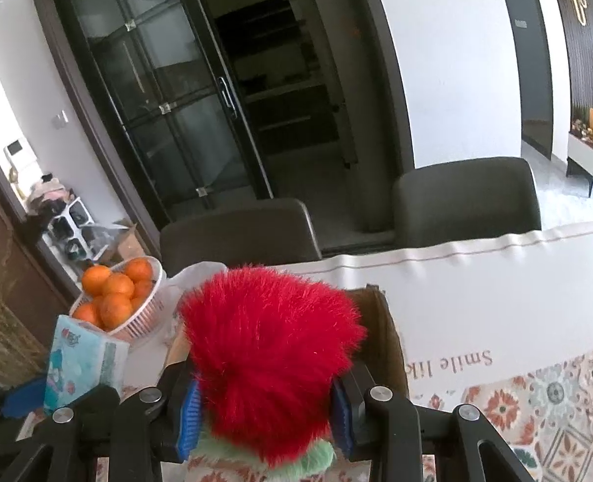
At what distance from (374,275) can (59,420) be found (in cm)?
52.1

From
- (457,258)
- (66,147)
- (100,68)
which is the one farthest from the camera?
(66,147)

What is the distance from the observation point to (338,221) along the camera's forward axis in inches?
77.00

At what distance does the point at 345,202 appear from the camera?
7.009 ft

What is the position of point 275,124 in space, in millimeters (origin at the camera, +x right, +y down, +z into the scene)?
(-203, -1232, 3050)

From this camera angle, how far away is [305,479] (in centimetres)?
27.6

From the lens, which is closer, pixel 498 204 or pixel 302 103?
pixel 498 204

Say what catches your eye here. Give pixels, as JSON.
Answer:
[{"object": "box", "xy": [390, 343]}]

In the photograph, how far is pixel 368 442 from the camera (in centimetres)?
6.5

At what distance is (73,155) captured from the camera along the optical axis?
4.546 ft

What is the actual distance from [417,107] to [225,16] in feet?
8.359

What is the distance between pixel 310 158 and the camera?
297.9 centimetres

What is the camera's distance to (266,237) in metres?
0.620

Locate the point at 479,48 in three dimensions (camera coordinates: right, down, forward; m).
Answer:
(0.800, -0.816, 0.921)

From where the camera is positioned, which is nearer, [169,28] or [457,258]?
[457,258]

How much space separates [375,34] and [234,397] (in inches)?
52.29

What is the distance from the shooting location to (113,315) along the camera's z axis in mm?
462

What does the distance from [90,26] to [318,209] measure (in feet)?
6.199
